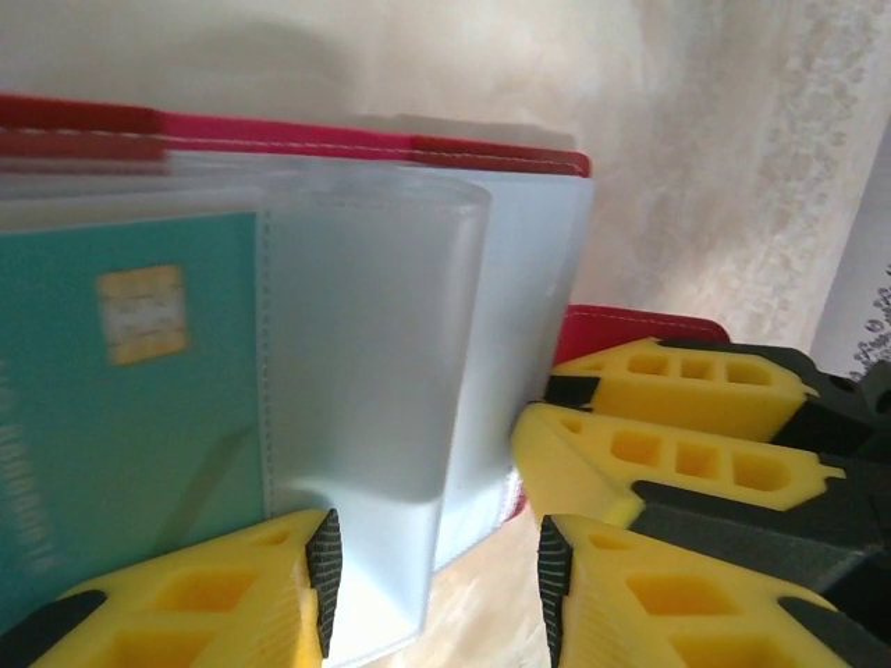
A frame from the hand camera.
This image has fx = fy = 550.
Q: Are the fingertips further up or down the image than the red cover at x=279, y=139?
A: The fingertips are further down in the image.
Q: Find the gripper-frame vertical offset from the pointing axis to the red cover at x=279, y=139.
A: Shift 63 mm up.
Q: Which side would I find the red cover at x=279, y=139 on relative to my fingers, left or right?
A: Left, judging by the image.
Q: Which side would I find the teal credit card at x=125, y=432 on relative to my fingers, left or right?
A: Left, judging by the image.
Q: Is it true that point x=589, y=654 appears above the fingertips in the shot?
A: No.
